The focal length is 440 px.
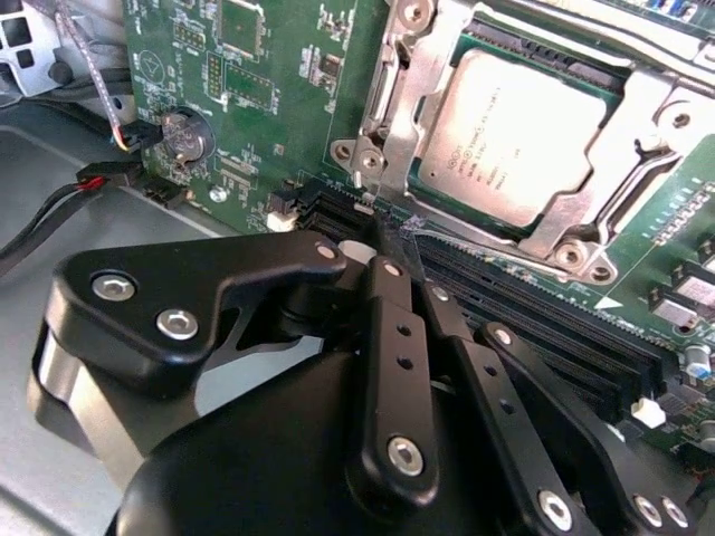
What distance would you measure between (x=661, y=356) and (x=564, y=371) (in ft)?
0.11

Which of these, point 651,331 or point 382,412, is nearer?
point 382,412

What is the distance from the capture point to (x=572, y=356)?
162mm

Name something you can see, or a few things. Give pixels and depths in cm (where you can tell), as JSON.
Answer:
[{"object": "small metal hook", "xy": [361, 179], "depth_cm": 15.3}, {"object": "thin wire locking lever", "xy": [648, 168]}, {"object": "coin battery", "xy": [186, 134], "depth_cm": 17.5}, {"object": "green motherboard", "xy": [268, 101], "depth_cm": 15.6}, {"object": "cpu cover", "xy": [627, 141], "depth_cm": 11.0}]

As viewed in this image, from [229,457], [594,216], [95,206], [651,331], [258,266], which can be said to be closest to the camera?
[229,457]

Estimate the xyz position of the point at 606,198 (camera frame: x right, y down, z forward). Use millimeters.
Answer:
(69, -19, 121)

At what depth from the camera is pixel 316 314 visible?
4.39 inches

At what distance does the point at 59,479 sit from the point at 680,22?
19.7 cm

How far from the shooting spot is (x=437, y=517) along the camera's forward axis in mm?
64

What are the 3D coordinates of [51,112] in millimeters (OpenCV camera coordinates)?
(-163, -82, 234)

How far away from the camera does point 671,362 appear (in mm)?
143

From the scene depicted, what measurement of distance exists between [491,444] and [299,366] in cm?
3.6

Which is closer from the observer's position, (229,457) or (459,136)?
(229,457)

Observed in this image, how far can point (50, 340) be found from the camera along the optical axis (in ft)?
0.24

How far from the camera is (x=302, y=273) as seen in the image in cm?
10.3

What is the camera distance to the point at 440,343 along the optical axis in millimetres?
106

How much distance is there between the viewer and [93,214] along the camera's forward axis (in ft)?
0.65

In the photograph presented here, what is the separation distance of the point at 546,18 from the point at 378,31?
4.5cm
